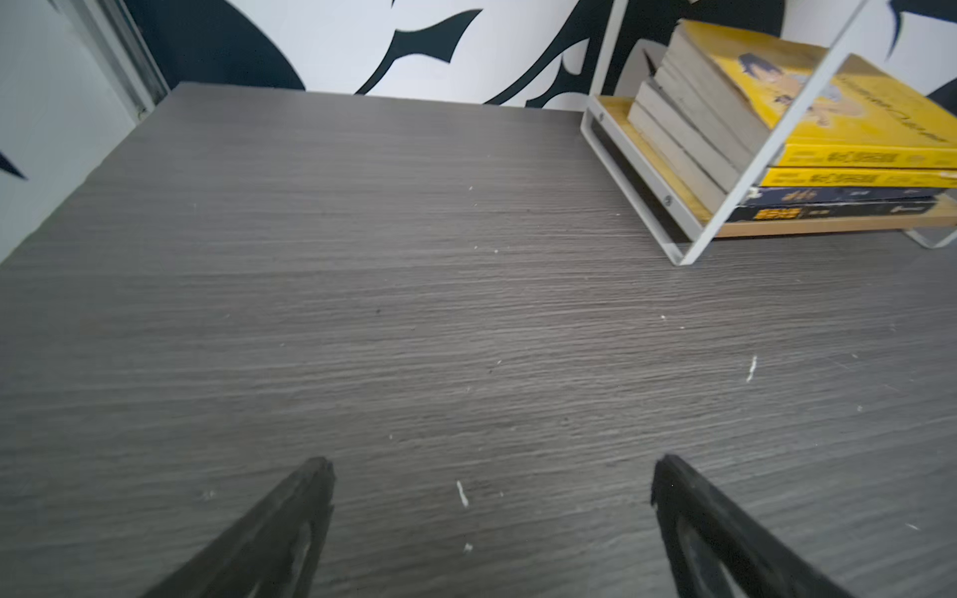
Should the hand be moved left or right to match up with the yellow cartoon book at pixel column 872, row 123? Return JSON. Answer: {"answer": "right"}
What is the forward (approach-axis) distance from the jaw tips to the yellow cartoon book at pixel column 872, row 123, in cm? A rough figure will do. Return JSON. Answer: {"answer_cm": 20}
